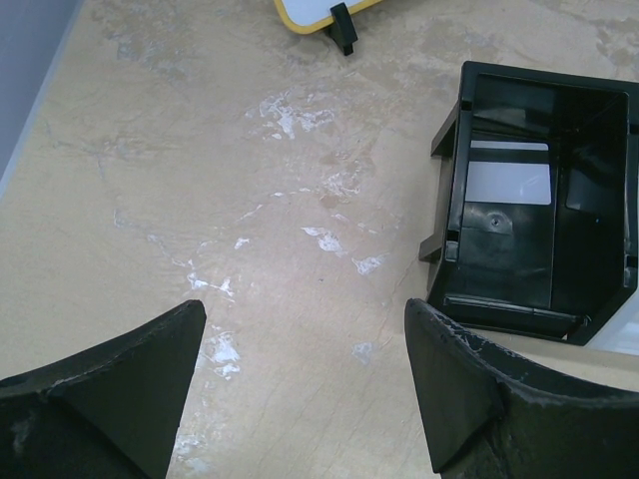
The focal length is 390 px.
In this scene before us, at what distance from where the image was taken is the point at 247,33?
0.36 m

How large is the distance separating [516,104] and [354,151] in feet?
0.42

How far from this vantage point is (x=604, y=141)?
0.28 metres

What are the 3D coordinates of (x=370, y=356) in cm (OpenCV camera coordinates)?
(3.7, 9.0, 30.7)

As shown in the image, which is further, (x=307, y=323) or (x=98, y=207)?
(x=98, y=207)

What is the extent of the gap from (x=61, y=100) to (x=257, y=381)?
0.31 m

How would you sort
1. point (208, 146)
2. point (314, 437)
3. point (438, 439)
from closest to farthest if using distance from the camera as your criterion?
point (438, 439) → point (314, 437) → point (208, 146)

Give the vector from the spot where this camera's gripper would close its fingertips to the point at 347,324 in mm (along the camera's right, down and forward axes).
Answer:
(27, 41, 164)

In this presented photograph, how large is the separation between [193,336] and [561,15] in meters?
0.42

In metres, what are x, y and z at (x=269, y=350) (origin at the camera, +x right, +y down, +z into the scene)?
(-0.044, 0.086, 0.310)

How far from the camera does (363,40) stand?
354mm

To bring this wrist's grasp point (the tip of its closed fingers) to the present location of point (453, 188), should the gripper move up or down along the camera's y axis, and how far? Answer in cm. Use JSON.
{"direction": "up", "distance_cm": 6.0}

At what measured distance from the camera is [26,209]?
335 millimetres

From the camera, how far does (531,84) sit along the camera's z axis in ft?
0.87

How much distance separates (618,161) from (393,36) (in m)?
0.21

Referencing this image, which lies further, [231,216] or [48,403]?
[231,216]

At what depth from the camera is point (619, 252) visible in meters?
0.24

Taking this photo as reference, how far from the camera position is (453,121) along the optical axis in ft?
0.89

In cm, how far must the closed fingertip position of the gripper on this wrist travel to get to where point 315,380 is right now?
17.8

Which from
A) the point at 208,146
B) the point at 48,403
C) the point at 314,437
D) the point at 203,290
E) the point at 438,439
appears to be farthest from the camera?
the point at 208,146

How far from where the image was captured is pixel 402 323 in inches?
12.25

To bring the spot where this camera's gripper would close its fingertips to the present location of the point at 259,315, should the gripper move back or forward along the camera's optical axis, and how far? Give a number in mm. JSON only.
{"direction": "forward", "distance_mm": 166}

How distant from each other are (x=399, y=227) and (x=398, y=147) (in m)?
0.07

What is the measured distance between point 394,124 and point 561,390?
0.31 m

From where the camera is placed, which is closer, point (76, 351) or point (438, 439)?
point (438, 439)

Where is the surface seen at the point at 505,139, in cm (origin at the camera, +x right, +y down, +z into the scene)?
(15.4, -8.8, 32.9)

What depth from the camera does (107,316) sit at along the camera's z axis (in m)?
0.32
